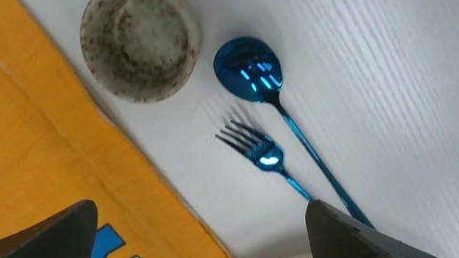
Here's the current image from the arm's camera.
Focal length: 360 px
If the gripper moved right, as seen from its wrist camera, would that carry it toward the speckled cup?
no
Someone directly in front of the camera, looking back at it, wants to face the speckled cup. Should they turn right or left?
right
